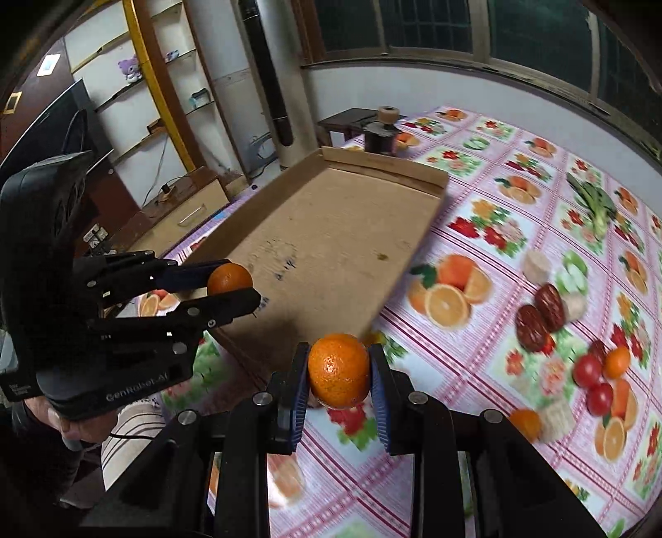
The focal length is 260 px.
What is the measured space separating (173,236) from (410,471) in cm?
185.8

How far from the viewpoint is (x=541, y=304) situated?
0.178 meters

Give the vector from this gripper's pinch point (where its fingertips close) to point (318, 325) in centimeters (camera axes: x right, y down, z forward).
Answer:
(-1.8, -0.1, 9.0)

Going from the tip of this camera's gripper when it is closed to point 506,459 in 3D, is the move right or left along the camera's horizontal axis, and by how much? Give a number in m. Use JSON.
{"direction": "right", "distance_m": 0.044}

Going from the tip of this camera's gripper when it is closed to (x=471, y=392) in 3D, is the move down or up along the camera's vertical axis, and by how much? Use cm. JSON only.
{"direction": "down", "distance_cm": 4.8}

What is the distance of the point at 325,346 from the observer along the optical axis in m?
0.103

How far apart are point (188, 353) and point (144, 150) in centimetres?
207.5

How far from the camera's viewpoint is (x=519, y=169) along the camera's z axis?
336 millimetres

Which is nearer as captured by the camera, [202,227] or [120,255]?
[120,255]

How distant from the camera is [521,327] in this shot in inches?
6.87

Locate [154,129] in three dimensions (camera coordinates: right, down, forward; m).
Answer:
(-1.327, -1.126, 1.222)

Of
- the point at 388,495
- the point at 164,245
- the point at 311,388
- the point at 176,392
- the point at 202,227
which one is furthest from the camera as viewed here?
the point at 164,245

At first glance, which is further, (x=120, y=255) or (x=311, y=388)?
(x=120, y=255)

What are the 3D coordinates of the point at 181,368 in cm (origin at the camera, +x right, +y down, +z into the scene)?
(-7.2, 3.9, 9.7)

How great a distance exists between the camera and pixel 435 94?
42.06 inches

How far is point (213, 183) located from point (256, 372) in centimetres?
170.2

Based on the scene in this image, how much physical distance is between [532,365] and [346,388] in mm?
182

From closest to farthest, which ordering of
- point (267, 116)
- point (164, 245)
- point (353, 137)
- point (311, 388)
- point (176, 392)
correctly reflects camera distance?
point (311, 388), point (176, 392), point (353, 137), point (164, 245), point (267, 116)

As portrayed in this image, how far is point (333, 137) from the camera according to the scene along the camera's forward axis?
1620 millimetres

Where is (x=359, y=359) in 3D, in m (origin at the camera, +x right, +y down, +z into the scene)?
(0.009, 0.030, 0.100)

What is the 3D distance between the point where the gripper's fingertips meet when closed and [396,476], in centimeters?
10.8

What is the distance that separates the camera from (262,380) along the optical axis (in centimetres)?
19.7

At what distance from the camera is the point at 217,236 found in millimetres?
274

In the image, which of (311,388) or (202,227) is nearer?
(311,388)

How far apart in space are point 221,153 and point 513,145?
207.8cm

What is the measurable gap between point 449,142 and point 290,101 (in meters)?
1.640

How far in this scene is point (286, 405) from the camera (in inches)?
2.93
